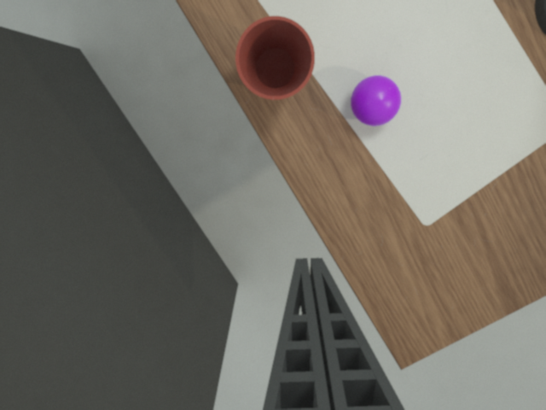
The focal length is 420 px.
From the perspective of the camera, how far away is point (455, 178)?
19.95 inches

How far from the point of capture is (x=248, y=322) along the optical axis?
1.31 m

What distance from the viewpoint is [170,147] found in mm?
1188

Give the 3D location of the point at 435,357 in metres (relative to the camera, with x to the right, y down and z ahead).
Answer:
(0.518, 0.485, 1.342)

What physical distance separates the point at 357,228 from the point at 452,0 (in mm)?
276

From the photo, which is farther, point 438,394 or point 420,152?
point 438,394

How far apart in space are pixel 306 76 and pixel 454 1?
8.53 inches

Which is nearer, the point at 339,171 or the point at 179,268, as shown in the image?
the point at 339,171

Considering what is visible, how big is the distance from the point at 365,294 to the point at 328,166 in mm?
173

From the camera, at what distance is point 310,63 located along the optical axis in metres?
0.37

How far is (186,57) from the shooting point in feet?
3.71

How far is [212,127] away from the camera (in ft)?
3.86

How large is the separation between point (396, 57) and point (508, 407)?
138.5 cm

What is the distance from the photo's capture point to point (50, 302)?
535mm

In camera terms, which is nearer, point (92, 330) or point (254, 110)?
point (254, 110)

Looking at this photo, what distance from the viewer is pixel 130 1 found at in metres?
1.10

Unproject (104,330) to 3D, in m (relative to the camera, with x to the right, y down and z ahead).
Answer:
(-0.241, 0.179, 0.602)
